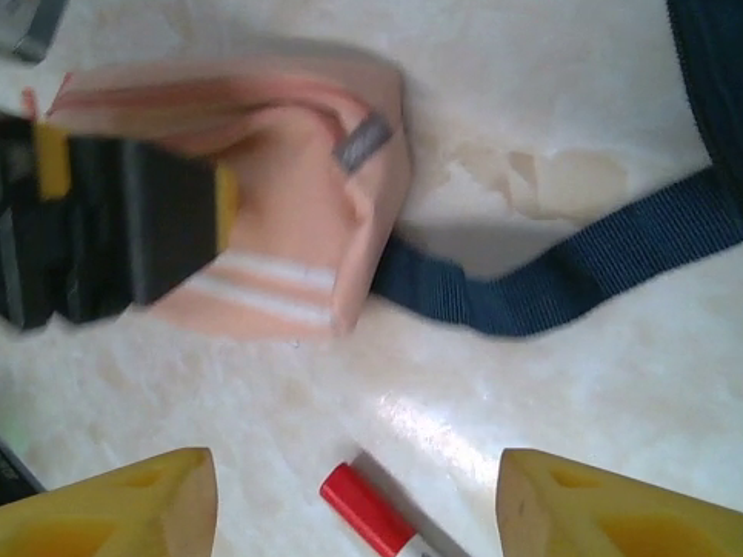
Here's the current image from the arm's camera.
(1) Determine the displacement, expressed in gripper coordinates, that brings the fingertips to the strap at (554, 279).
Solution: right 0.065 meters; down 0.021 meters; forward 0.104 meters
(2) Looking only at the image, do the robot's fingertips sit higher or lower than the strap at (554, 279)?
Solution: lower
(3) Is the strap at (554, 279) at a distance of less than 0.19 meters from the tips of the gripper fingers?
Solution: yes
